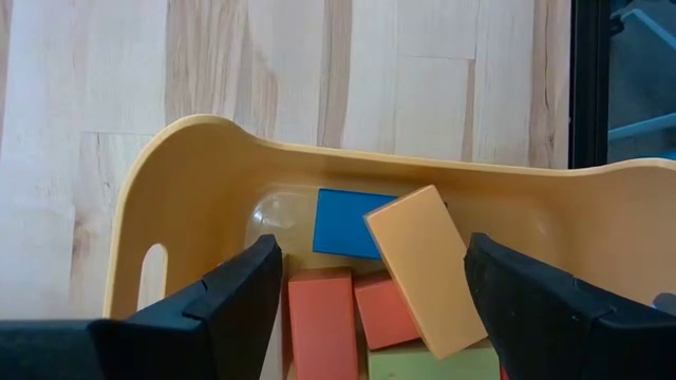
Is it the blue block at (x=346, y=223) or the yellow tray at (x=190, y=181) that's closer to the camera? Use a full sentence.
Of the blue block at (x=346, y=223) and the yellow tray at (x=190, y=181), the shallower in depth is the yellow tray.
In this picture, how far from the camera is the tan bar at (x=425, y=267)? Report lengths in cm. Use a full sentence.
From where the picture was taken, the tan bar at (x=425, y=267) is about 13.9cm away.
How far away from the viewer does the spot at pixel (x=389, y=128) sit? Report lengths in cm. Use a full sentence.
The spot at pixel (x=389, y=128) appears at a camera distance of 19.7cm.
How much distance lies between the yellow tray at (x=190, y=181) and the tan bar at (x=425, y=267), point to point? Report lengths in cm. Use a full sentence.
The yellow tray at (x=190, y=181) and the tan bar at (x=425, y=267) are 10.3cm apart.
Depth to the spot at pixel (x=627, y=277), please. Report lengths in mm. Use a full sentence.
The spot at pixel (x=627, y=277) sits 146mm from the camera.
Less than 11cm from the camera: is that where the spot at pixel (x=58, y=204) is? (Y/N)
N
